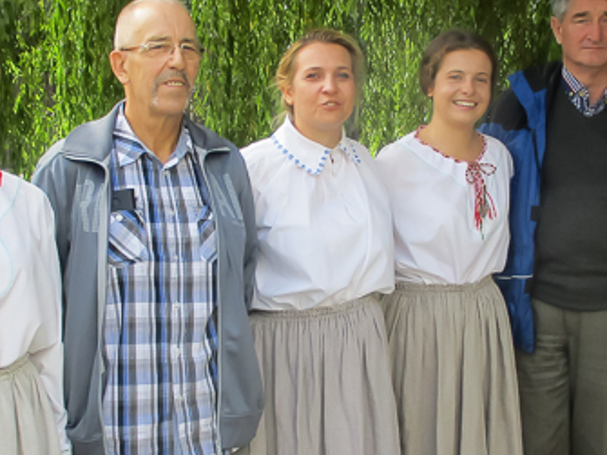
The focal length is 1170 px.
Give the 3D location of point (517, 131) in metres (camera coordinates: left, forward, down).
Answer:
(-0.67, 3.67, -0.30)

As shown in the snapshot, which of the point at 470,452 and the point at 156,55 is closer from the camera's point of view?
the point at 156,55

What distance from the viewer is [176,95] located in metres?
2.81

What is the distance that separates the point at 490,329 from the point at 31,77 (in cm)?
231

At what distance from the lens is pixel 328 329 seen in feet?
10.3

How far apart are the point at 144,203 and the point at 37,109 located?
2.33 meters

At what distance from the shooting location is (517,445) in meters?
3.49

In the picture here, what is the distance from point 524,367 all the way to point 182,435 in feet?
4.32

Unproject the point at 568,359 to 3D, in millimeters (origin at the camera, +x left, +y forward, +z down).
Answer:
(-830, 3644, 415)

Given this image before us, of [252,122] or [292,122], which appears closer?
[292,122]

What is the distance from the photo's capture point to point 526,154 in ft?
11.8

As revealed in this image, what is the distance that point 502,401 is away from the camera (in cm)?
345

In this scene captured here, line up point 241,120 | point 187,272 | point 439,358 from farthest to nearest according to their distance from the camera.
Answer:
point 241,120 > point 439,358 > point 187,272

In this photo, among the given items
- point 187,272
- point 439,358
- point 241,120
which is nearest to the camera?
point 187,272

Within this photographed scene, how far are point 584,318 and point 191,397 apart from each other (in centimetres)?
140

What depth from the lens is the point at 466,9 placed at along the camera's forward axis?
17.8 ft

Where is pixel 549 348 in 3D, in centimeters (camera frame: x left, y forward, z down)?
(-76, 361, 38)

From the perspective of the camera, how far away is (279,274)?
10.1 feet

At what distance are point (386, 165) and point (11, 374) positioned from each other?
1.36m

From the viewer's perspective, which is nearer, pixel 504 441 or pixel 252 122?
pixel 504 441

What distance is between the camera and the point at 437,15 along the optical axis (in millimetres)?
5608

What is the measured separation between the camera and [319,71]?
3.19 metres

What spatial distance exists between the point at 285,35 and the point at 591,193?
2.17 m
